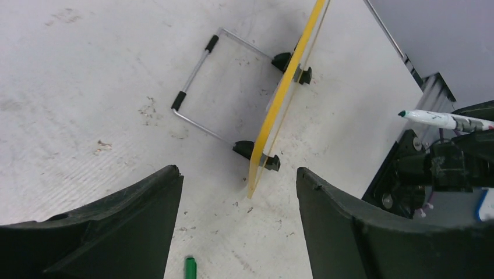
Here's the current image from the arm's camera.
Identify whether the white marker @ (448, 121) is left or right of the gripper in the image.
right
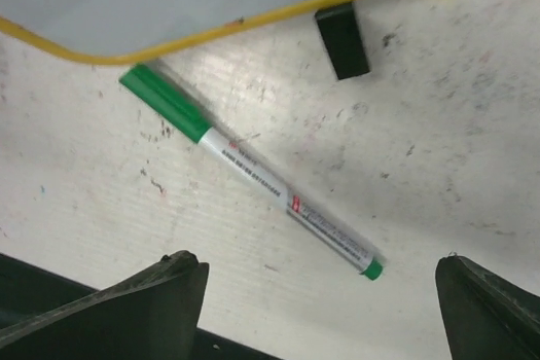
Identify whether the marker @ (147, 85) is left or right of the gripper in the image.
left
